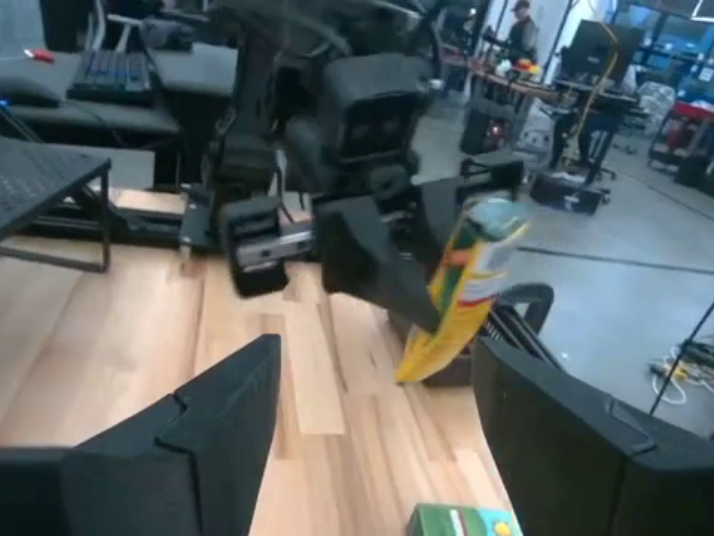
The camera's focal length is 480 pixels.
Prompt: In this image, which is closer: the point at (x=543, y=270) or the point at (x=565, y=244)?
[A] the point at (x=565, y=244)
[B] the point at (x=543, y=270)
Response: [B] the point at (x=543, y=270)

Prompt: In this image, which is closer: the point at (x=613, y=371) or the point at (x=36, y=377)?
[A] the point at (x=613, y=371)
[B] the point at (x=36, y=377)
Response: [B] the point at (x=36, y=377)

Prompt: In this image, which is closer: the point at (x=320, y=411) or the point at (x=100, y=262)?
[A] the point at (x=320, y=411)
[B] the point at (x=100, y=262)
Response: [A] the point at (x=320, y=411)

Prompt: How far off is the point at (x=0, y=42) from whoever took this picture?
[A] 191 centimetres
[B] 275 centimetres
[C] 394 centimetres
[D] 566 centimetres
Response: [C] 394 centimetres

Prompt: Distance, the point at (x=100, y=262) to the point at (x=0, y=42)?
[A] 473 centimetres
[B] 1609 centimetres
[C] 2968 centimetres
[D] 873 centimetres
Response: [A] 473 centimetres

